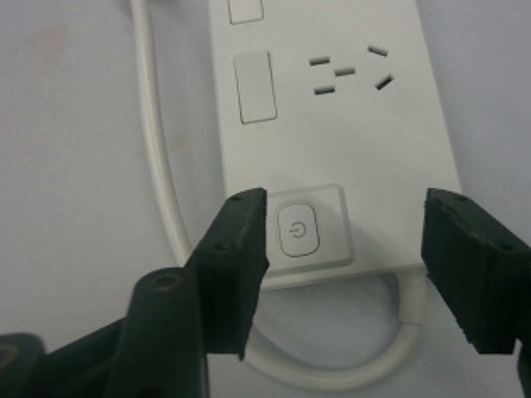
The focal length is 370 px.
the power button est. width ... 13 millimeters
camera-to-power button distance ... 130 millimeters
